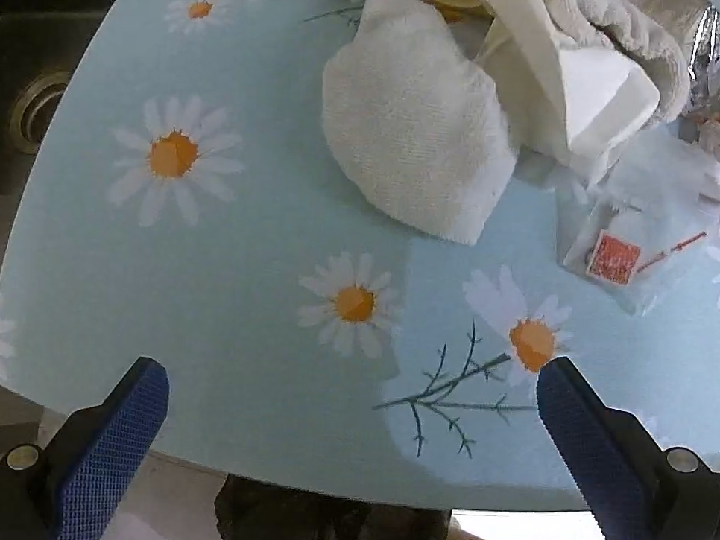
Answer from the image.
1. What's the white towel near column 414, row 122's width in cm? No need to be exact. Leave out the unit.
8
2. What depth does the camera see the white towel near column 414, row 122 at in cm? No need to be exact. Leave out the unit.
16
